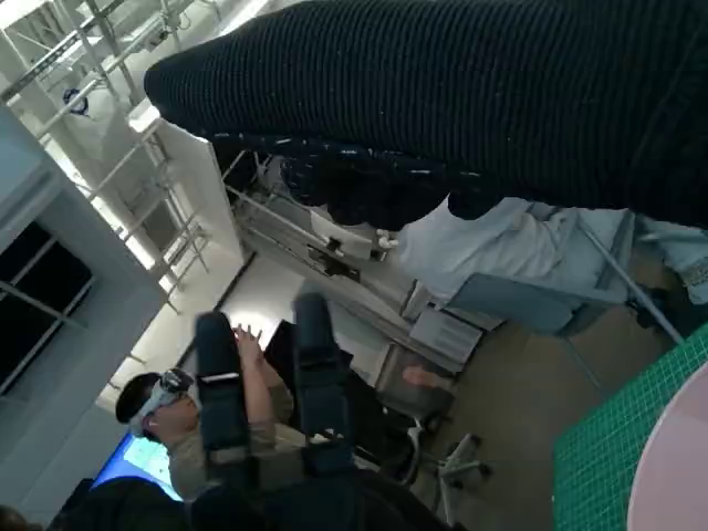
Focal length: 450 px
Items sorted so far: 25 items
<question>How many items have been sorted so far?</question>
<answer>25 items</answer>
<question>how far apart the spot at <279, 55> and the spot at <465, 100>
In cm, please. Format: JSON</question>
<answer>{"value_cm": 3.7}</answer>
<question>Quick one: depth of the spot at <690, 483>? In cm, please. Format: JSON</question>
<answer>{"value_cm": 27.8}</answer>
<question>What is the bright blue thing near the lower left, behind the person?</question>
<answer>It looks like a lit-up screen.</answer>
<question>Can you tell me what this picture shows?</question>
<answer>It shows a tilted view of an indoor workspace with metal frames, chairs, a person wearing a headset, someone in white clothing, and dark gripper fingers in the foreground.</answer>
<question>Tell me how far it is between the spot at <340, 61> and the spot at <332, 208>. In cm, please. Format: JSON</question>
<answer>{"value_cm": 5.7}</answer>
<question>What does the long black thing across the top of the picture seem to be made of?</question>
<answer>It seems to be made of ribbed black fabric, like a knitted or corduroy sleeve.</answer>
